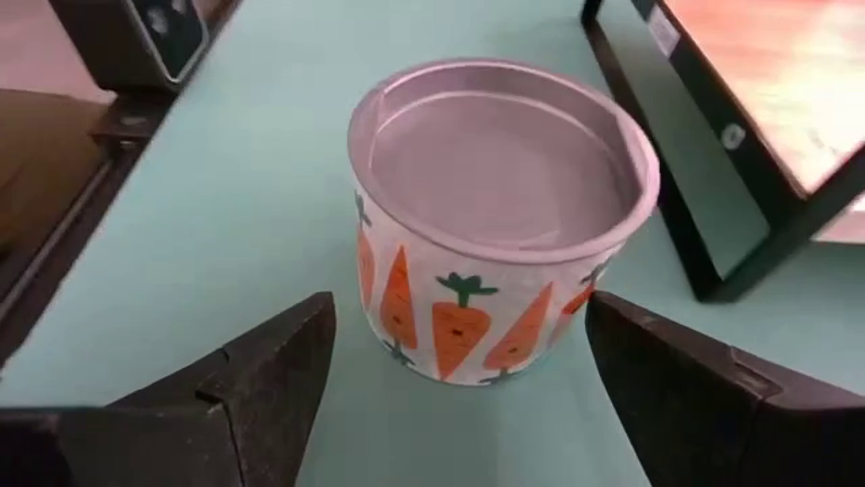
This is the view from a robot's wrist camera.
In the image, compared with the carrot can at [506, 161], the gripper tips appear lower.
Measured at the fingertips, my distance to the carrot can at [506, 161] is 3.9 cm.
